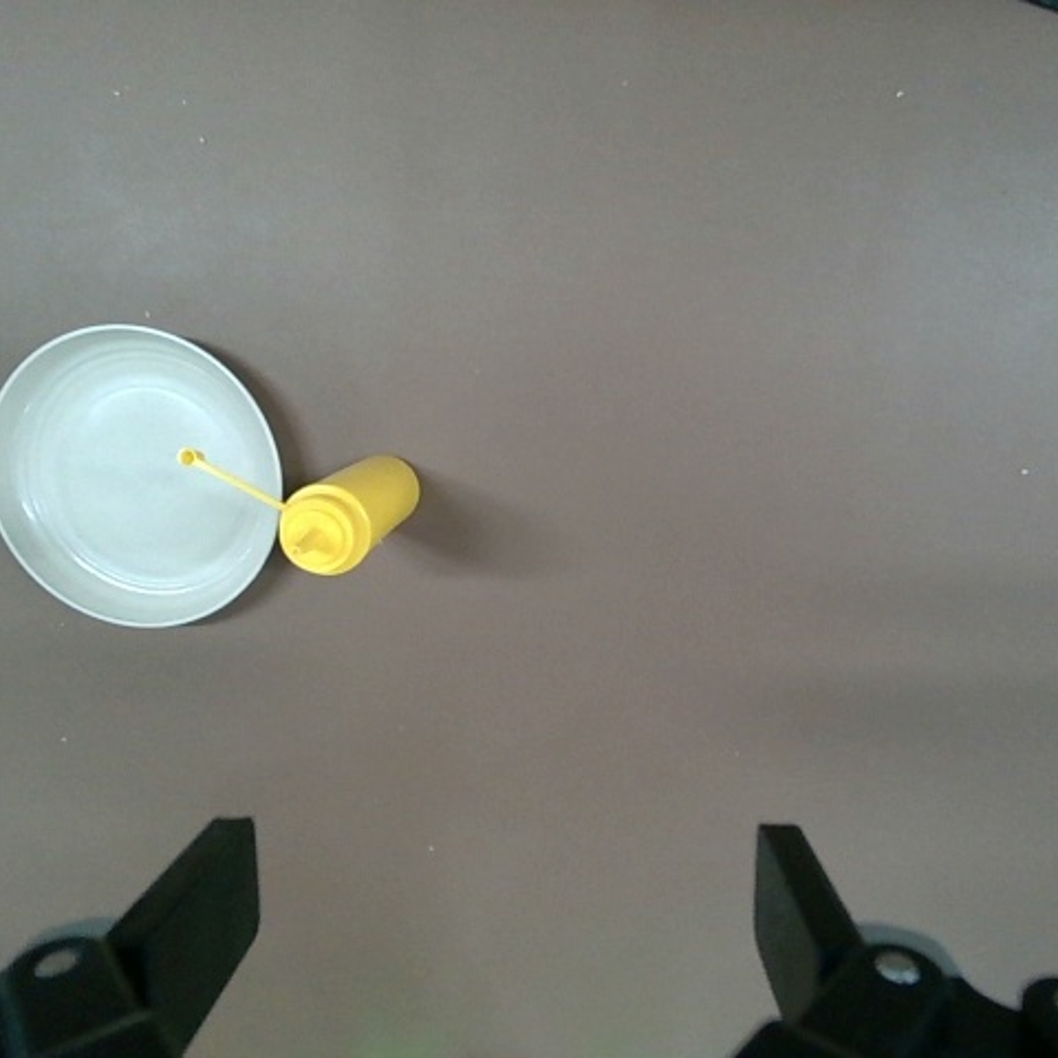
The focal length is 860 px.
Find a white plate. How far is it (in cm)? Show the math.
Location: (135, 538)
Opposite edges: (22, 365), (245, 588)
Size in the image = √((245 - 22)² + (588 - 365)²) = 315 px
Actual size ≈ 19.9 cm
Distance = focal length · actual size / size in the image = 860 · 19.9 / 315 = 54.3 cm
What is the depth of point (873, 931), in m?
0.613
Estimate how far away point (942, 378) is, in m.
0.541
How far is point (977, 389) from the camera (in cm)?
54.1
